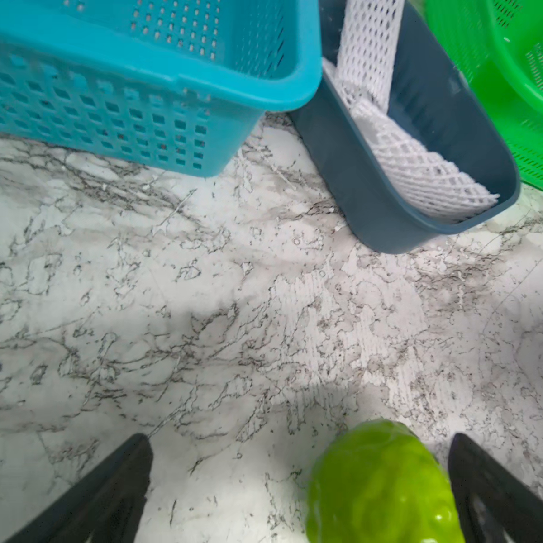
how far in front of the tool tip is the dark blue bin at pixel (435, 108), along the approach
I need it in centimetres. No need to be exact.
27cm
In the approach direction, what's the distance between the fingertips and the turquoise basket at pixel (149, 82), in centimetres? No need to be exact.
7cm
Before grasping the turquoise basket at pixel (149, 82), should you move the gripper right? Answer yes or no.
no
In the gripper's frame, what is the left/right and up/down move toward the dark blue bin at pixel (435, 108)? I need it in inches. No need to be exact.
5in right, 4in up
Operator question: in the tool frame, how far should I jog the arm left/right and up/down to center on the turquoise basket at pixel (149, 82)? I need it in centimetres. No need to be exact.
5cm left, 10cm up
